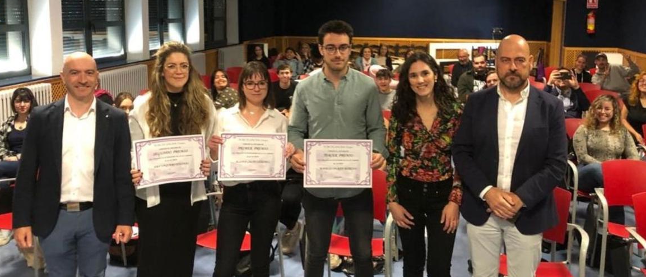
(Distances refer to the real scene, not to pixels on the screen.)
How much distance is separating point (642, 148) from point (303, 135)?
3.87m

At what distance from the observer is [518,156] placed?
3.00 metres

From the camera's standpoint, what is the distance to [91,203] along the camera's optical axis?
2980mm

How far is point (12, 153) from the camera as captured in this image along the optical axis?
5.54m

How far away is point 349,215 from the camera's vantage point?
3275 mm

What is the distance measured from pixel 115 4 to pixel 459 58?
5.21 m

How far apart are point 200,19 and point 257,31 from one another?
12.8 feet

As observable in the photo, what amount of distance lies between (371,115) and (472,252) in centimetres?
81

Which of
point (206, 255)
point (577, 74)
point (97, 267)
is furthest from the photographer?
point (577, 74)

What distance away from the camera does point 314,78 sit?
328 cm

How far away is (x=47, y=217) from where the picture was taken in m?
2.91

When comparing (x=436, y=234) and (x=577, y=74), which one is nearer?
(x=436, y=234)

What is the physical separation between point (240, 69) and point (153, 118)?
7421 mm

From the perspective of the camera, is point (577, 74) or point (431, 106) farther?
point (577, 74)

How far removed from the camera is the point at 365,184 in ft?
10.5

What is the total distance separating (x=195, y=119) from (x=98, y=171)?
0.51m

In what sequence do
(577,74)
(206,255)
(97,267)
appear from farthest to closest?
1. (577,74)
2. (206,255)
3. (97,267)

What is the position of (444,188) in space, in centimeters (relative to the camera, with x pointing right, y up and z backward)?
(57, -23, -315)

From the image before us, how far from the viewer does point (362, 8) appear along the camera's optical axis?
17921 mm

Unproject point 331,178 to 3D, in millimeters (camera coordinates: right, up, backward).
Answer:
(41, -191, -3222)

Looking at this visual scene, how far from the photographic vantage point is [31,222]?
2935mm

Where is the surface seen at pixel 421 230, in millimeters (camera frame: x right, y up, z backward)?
(476, -447, -3234)

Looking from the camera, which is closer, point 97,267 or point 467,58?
point 97,267
